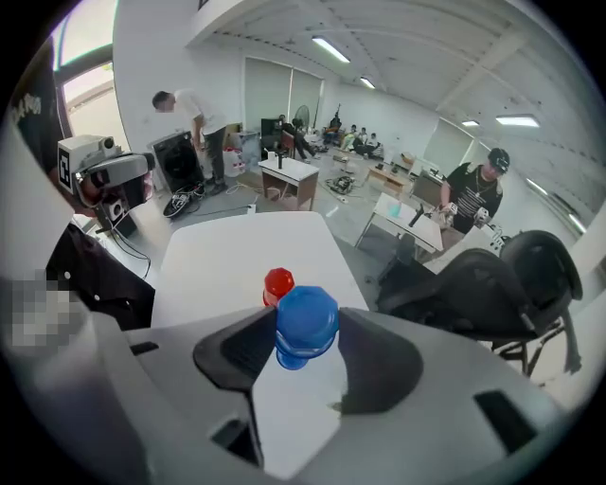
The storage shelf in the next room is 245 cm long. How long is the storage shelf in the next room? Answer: The storage shelf in the next room is 245 cm long.
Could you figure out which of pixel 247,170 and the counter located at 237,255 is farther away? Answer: pixel 247,170
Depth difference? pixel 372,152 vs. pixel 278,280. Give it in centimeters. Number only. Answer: 451
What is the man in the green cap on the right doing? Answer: The cap worn by the man on the right is black, not green, and he is standing at a table handling something.
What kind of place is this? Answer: A large white-walled workroom
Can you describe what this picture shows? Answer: A fisheye view from a gripper shows a blue object between its dark fingers and a red one just beyond, over a white table in a bright room where several people are working or sitting.
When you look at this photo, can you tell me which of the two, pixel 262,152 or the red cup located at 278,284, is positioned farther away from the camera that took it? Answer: pixel 262,152
